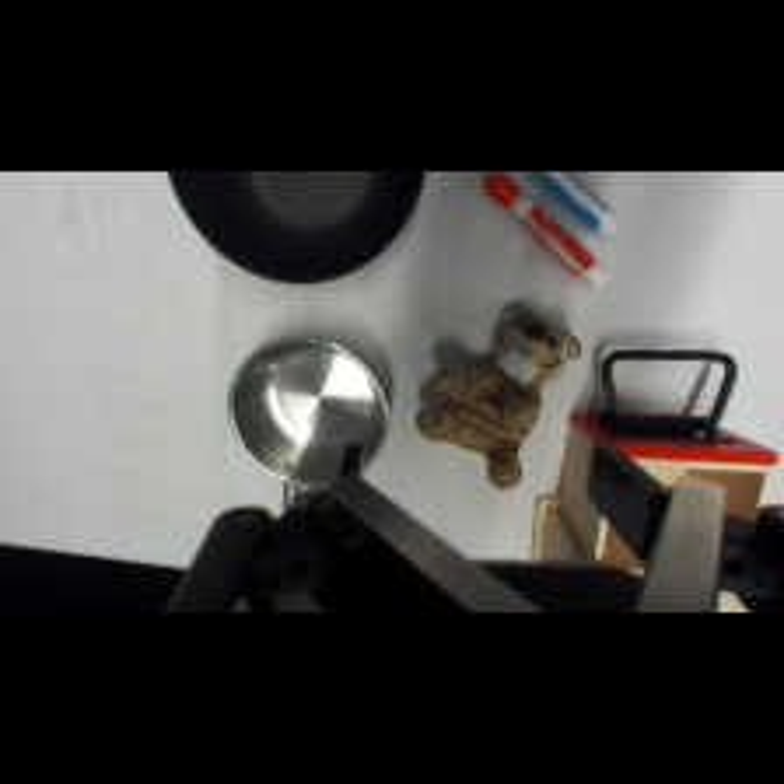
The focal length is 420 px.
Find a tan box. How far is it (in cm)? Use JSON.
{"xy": [673, 460], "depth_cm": 30.9}
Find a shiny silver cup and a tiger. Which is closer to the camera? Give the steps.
Shiny silver cup: pixel (309, 404), depth ≈ 39.9 cm
Tiger: pixel (495, 393), depth ≈ 34.6 cm
Compare the depths: 34.6 < 39.9
Answer: tiger
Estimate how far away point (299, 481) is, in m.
0.38
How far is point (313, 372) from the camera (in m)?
0.39
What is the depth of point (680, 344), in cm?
36.4
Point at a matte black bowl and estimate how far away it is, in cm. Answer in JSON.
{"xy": [299, 218], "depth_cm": 34.7}
